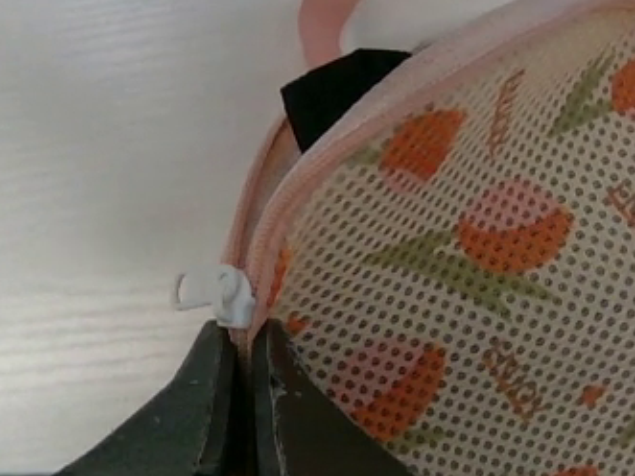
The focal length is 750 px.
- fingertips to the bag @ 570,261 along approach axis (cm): 2.2
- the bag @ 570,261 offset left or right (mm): 71 right
